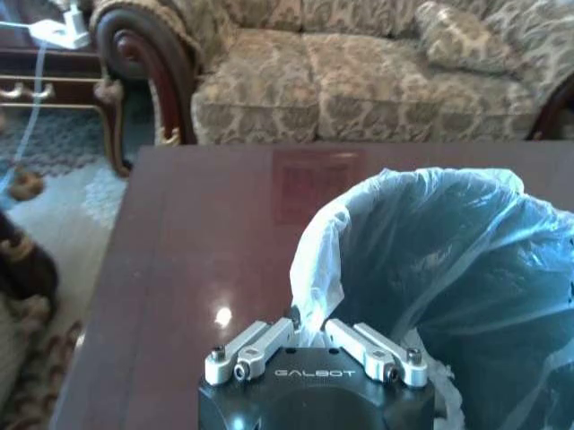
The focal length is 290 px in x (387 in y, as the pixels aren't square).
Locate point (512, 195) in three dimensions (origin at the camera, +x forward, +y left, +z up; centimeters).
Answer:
(22.4, -17.2, 1.3)

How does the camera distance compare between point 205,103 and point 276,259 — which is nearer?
point 276,259

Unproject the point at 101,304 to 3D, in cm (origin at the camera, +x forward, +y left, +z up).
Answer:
(56.4, 36.8, -12.6)

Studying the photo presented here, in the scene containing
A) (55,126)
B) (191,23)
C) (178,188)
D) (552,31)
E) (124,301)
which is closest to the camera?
(124,301)

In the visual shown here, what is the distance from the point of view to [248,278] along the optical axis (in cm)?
62.5

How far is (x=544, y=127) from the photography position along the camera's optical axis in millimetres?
1494

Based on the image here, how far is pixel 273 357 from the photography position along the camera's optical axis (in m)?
0.14

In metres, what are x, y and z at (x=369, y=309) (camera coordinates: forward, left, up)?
(0.270, -0.073, -0.064)

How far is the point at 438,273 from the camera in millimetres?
261

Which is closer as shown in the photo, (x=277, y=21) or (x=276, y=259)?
(x=276, y=259)

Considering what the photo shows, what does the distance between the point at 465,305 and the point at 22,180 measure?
122.6 centimetres

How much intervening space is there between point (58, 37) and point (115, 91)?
0.831 feet

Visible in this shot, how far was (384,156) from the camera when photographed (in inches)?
37.21

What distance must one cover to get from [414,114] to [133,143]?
1450mm

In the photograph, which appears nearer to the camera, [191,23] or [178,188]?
[178,188]

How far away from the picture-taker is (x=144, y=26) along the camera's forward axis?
1.07m

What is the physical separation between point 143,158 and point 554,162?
1.35 m

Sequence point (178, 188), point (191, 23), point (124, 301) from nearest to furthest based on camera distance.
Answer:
point (124, 301), point (178, 188), point (191, 23)

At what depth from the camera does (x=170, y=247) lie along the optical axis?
655 millimetres

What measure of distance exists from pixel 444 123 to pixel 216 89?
3.420 feet

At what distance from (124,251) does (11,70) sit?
104.8 centimetres

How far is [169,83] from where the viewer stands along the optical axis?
1174 millimetres

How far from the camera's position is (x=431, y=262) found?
25.9 cm
